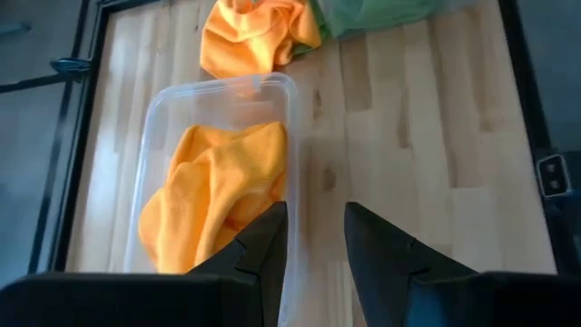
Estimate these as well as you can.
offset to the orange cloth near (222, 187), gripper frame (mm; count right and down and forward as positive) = [-75, 55, 150]
